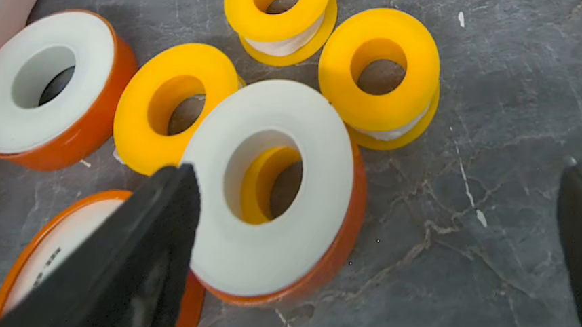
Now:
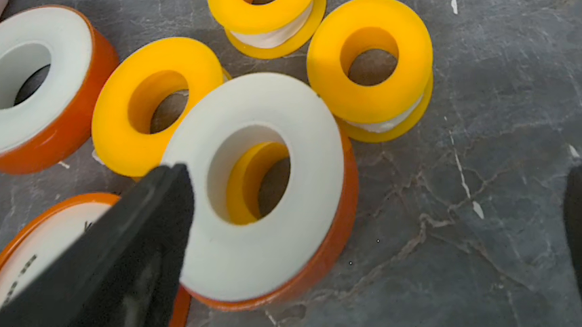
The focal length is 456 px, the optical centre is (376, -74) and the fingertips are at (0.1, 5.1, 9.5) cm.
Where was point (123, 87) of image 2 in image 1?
[143, 90]
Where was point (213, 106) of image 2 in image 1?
[229, 111]
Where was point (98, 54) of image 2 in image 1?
[119, 58]
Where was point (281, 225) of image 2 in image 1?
[293, 226]
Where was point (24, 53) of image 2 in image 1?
[49, 55]
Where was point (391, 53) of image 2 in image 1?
[399, 64]
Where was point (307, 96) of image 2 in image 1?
[319, 103]
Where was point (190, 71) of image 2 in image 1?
[207, 76]
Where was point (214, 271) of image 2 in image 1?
[228, 266]
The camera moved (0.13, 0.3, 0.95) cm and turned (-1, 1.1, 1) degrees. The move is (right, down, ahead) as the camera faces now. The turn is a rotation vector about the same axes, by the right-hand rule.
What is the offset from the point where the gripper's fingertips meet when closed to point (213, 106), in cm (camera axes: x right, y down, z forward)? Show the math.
In image 1: (229, 111)
Lens distortion: small
With the camera's turn undone = (229, 111) rotated by (1, -1.1, -1) degrees = (224, 106)
Shift in x = 224 − 213 = 11 px
Pixels from centre = 224 − 376 = -152 px
Depth = (focal length × move right − pixels from centre × move ahead) / shift = (456 × 0.13 − (-152) × 0.95) / 11 = (59.28 − (-144.4)) / 11 = 203.68 / 11 = 18.5 cm
Right of the camera ≈ -6.6 cm
Down from the camera ≈ 6.8 cm
From the fingertips = (right, down, depth) − fingertips = (-6.6, 6.8, 18.5) − (0.1, 5.1, 9.5) = (-6.7, 1.7, 9.0) cm
Would closing now pinch that exact spot? no
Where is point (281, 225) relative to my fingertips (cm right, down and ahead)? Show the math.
In image 1: (293, 226)
Lens distortion: small
With the camera's turn undone = (293, 226) rotated by (1, -1.1, -1) degrees = (290, 217)
Shift in x = 290 − 281 = 9 px, too small to triangulate
Estimated depth ≈ 15.2 cm
Right of the camera ≈ -3.2 cm
Down from the camera ≈ 9.3 cm
From the fingertips = (right, down, depth) − fingertips = (-3.2, 9.3, 15.2) − (0.1, 5.1, 9.5) = (-3.3, 4.2, 5.7) cm
Would closing now pinch that exact spot? no
